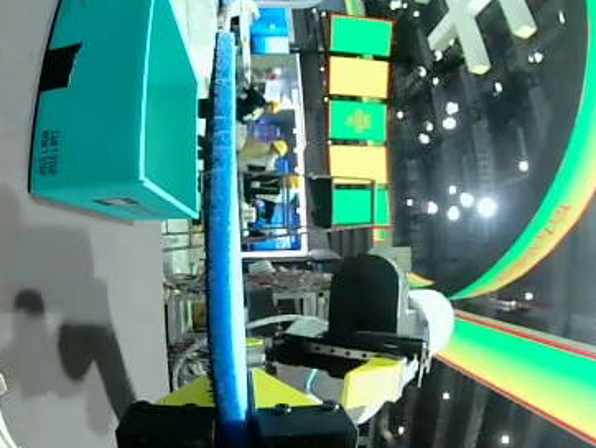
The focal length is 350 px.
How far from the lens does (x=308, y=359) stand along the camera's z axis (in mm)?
284

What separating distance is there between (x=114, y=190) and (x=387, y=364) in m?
0.312

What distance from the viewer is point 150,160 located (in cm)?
66.6

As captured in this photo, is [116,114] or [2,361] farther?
[116,114]

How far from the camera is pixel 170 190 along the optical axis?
2.190ft

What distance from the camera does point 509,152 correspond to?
4.432m

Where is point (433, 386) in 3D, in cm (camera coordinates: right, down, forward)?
(254.3, 285.6, 549.1)

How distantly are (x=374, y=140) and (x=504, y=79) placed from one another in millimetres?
3062

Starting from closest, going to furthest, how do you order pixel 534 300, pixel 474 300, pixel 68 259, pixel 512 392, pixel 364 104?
pixel 68 259 → pixel 512 392 → pixel 534 300 → pixel 474 300 → pixel 364 104

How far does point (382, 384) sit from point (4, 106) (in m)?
0.406

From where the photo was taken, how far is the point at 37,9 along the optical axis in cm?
26.5

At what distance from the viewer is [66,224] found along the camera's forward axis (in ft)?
1.276

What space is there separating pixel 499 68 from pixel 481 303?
3.729 metres

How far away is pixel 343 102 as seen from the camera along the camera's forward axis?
6667 mm

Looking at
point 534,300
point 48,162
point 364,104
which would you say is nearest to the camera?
point 48,162

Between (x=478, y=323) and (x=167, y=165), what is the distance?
488.3 cm

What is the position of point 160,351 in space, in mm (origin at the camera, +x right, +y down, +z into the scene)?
(-356, 335, 821)

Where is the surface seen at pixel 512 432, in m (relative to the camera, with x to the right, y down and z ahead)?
(3.299, 2.932, 3.725)

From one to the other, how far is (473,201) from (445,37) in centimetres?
287.4

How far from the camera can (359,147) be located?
676.4 cm

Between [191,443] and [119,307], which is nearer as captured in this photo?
[191,443]

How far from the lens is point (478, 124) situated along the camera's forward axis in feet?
16.419

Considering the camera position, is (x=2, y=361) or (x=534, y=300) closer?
(x=2, y=361)
